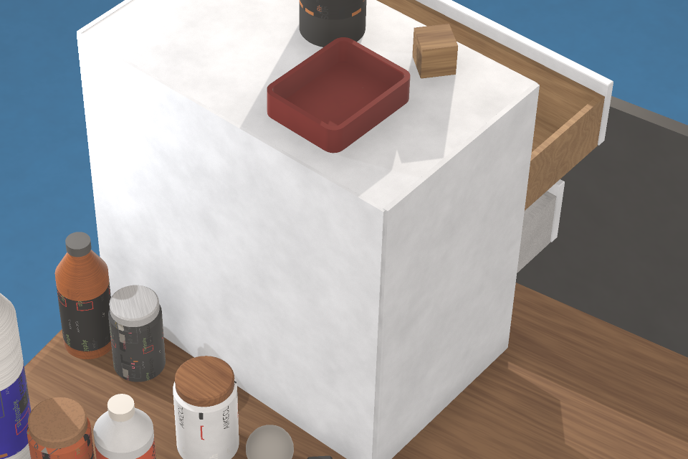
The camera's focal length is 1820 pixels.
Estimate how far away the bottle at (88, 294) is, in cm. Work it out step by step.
Physical size ≈ 6.2 cm
Endpoints: (58, 298), (109, 292)
Size in the image = √((109 − 58)² + (298 − 292)²) = 51 px
Distance from the camera = focal length × physical size ÷ size in the image = 1820 × 6.2 ÷ 51 = 221.3 cm
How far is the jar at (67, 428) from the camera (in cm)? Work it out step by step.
Physical size ≈ 7.0 cm
Endpoints: (27, 428), (90, 428)
Size in the image = 90 − 27 = 63 px
Distance from the camera = focal length × physical size ÷ size in the image = 1820 × 7.0 ÷ 63 = 202.2 cm
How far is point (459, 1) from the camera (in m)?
4.377
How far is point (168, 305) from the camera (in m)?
2.255
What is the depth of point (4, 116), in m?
4.041
